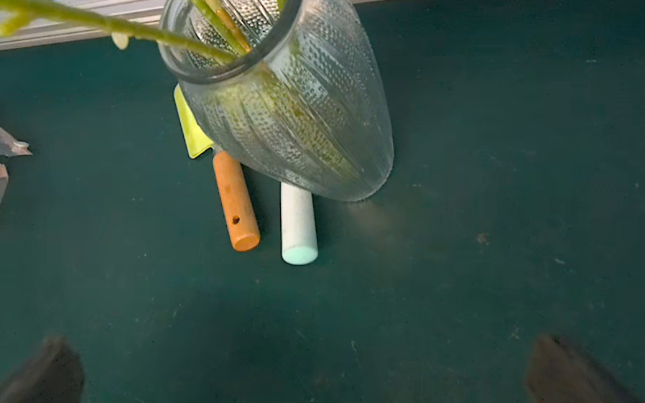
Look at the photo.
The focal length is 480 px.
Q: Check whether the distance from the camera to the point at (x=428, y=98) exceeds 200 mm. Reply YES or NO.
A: YES.
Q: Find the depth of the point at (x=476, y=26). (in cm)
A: Approximately 37.6 cm.
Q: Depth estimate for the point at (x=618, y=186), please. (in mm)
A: Approximately 317 mm.
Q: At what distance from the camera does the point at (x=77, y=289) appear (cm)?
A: Approximately 44.4 cm.
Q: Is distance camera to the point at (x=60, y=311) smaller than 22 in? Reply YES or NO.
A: YES.
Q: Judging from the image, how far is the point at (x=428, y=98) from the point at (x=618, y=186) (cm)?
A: Approximately 13.4 cm.
